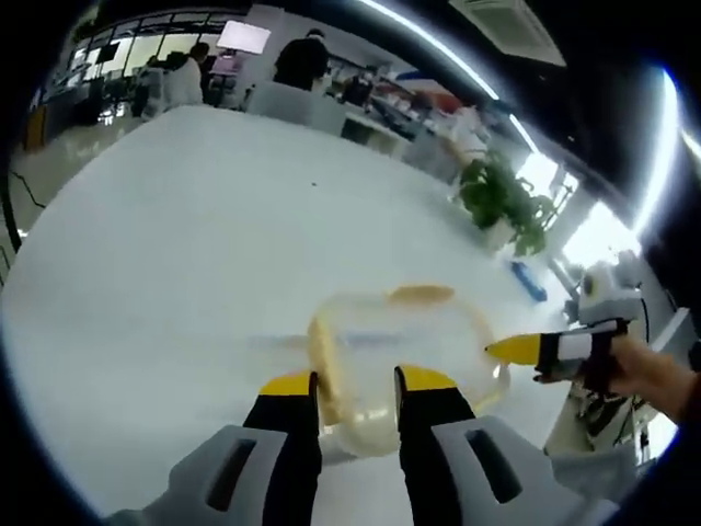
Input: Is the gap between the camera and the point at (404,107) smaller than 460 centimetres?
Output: yes
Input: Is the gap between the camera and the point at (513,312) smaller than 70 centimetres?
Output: yes
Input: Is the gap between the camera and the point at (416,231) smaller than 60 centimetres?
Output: yes
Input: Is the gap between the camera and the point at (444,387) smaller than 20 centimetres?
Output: yes
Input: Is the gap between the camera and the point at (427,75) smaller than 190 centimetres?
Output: no
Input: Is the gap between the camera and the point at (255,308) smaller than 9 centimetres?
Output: no
